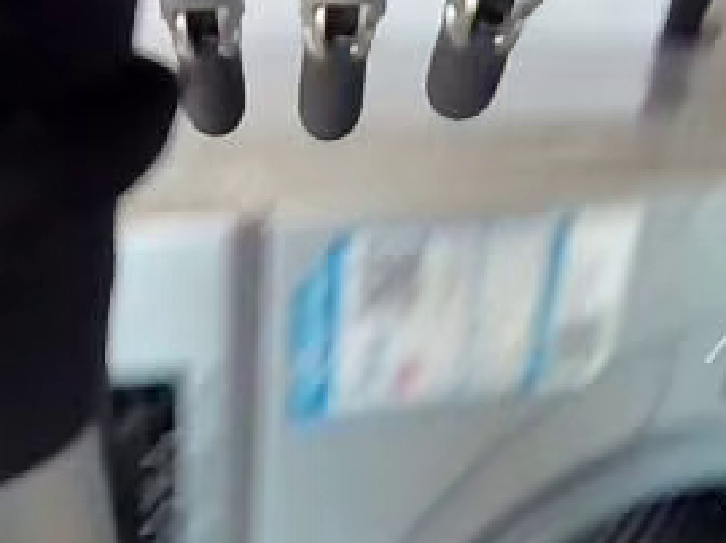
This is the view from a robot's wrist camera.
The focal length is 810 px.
depth of the surface at (385, 302)
Tell me briefly.
Approximately 0.306 m.

depth of the surface at (391, 270)
Tell me briefly.
Approximately 0.303 m.

depth of the surface at (205, 399)
Tell me briefly.
Approximately 0.287 m.

depth of the surface at (173, 73)
Tell me briefly.
Approximately 0.063 m.

depth of the surface at (708, 420)
Tell me briefly.
Approximately 0.399 m.

depth of the surface at (251, 469)
Tell me briefly.
Approximately 0.304 m.

